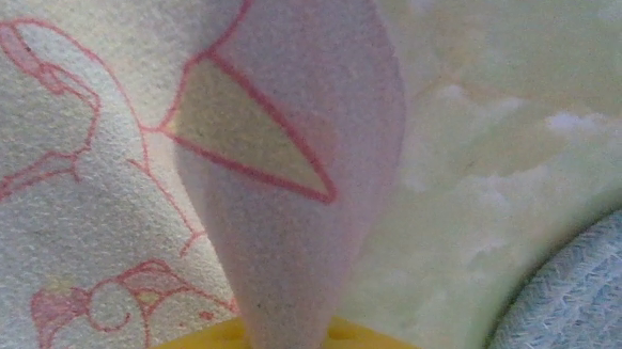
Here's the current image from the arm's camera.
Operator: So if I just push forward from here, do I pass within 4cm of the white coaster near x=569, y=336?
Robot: nope
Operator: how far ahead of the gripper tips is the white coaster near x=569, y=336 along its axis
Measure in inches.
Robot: 0.5in in the pointing direction.
